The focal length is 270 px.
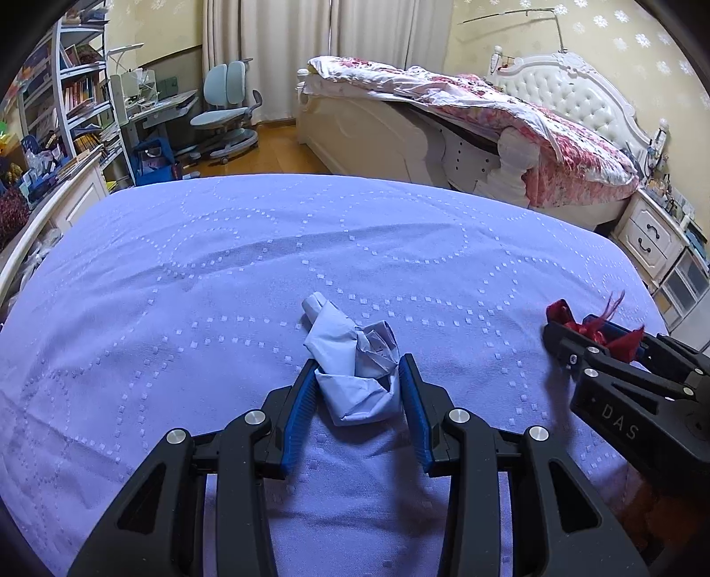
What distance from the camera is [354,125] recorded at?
1.064m

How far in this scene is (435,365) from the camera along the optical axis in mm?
134

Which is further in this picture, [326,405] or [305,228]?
[305,228]

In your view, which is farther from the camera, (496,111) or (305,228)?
(496,111)

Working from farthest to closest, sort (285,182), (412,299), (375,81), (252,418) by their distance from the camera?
(375,81) > (285,182) > (412,299) > (252,418)

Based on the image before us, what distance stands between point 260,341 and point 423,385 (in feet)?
0.287

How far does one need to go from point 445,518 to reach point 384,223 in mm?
198

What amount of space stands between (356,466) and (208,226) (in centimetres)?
20.7

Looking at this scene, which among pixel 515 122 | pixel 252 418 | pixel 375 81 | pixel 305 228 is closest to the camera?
pixel 252 418

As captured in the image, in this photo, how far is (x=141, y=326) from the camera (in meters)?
0.134

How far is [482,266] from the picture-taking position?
0.185 m

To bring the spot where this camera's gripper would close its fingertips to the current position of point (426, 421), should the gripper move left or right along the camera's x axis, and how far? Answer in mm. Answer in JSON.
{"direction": "right", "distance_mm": 22}

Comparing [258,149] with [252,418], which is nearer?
[252,418]

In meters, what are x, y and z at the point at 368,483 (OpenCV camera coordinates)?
(0.005, 0.078, 0.096)

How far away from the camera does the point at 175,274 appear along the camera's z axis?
0.164 metres

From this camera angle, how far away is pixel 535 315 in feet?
0.516

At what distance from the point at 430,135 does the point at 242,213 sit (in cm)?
66.3

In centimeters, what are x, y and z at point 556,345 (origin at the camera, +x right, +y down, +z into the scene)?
(12.2, 2.9, 13.2)

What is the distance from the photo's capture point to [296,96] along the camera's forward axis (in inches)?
79.68

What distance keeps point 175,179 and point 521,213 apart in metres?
1.840

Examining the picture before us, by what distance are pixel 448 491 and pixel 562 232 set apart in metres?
0.278

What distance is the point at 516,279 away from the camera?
0.178m

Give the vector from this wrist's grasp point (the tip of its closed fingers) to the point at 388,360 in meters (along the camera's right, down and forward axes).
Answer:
(0.014, -0.008, -0.017)

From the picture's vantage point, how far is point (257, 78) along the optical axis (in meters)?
1.736

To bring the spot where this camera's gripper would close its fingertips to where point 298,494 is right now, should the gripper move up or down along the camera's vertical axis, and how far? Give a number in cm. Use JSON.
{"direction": "down", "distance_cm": 4.7}

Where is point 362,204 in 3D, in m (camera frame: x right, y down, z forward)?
(0.005, -0.080, 0.224)

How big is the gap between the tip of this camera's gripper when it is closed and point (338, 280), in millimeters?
60
